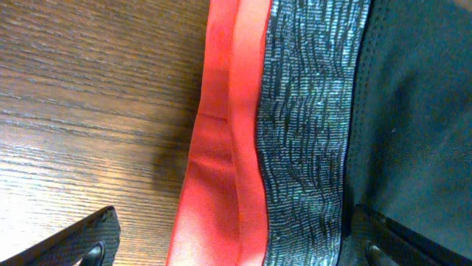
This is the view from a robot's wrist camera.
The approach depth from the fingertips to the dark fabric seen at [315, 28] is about 0.048 m.
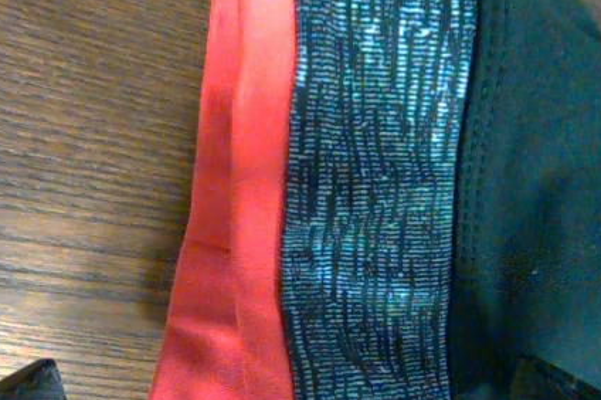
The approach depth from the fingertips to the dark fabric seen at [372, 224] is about 0.034 m.
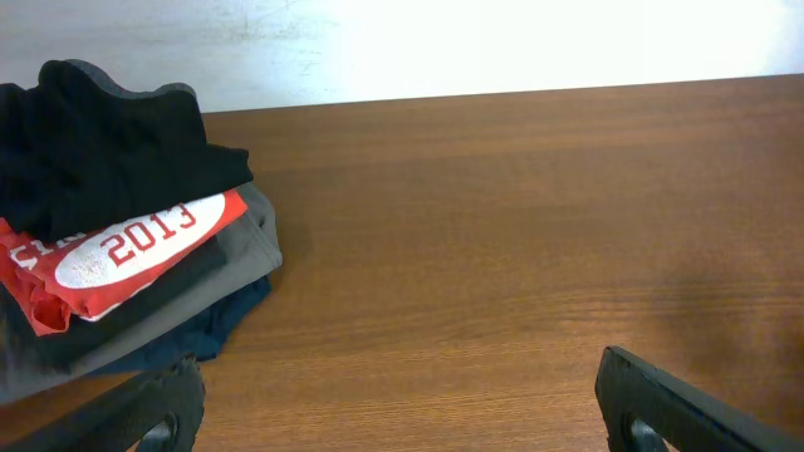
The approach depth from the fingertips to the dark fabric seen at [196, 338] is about 0.235 m.
